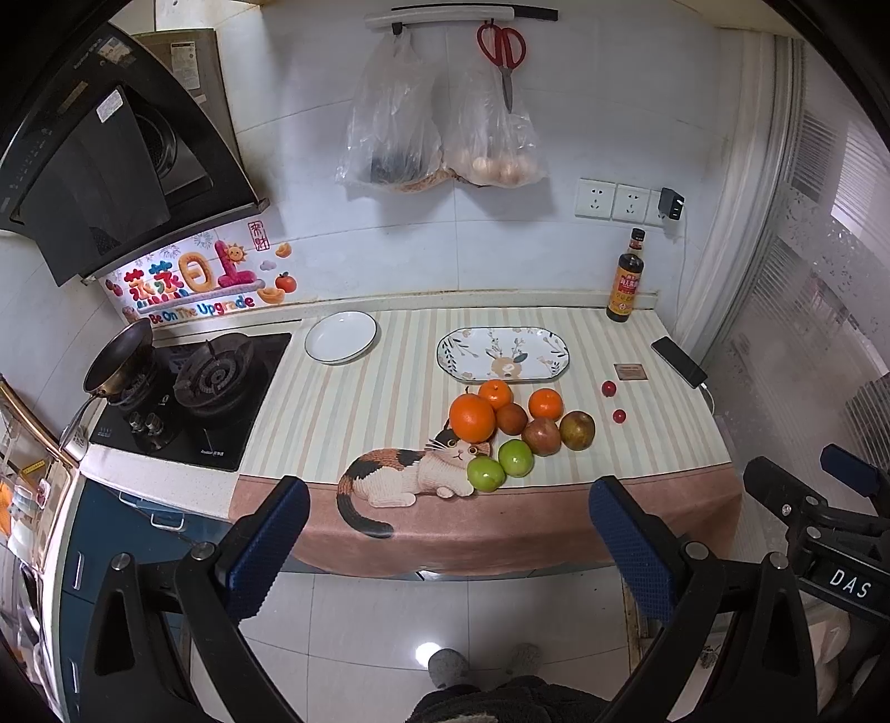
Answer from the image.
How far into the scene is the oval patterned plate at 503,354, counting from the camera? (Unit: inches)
28.5 in
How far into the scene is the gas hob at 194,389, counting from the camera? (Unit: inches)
26.9 in
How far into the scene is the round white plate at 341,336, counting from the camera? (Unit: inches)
31.3 in
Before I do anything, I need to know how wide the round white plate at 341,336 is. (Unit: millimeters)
182 mm
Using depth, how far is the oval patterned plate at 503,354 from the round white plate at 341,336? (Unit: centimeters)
38.6 cm
